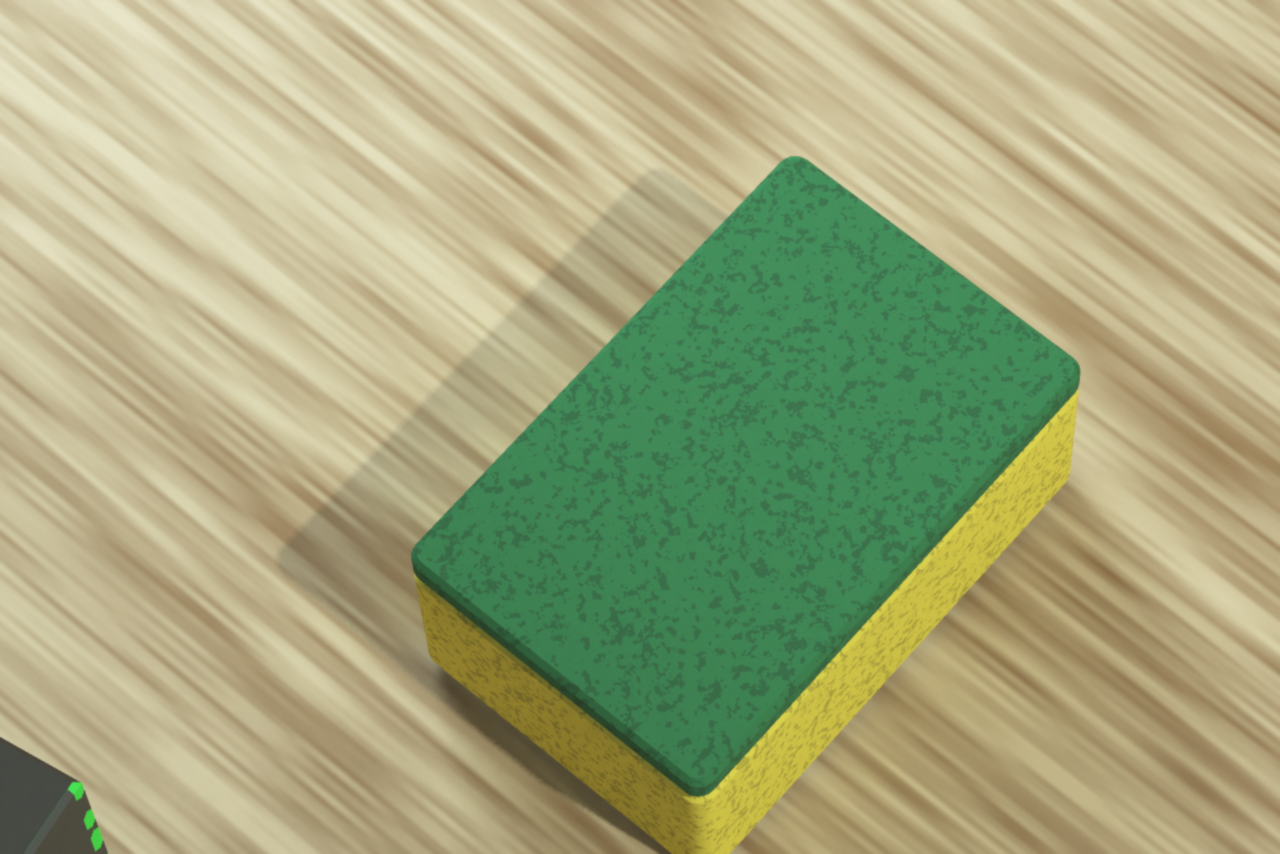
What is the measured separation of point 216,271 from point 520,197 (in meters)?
0.052

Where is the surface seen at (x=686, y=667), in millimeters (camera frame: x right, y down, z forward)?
(7, 36, 768)

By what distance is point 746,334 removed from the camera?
2.596 feet

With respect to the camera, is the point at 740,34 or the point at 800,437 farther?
the point at 740,34

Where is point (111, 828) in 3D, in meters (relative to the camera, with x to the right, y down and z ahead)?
(-0.084, 0.064, 0.803)

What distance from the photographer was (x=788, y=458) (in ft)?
2.566

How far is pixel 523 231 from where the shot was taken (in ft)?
2.775

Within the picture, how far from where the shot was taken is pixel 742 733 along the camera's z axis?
2.504 ft

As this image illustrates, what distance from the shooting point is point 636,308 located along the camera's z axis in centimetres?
83.9

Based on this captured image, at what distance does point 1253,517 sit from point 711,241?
101mm

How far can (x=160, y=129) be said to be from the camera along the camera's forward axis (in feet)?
2.810

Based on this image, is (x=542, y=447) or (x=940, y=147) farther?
(x=940, y=147)

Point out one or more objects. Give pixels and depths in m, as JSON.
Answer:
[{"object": "sponge", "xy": [747, 510], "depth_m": 0.779}]

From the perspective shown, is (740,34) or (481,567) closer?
(481,567)

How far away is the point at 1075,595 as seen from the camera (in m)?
0.815

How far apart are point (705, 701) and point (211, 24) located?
0.557ft

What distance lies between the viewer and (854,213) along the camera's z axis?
0.800 metres

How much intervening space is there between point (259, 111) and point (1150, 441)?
0.161 metres
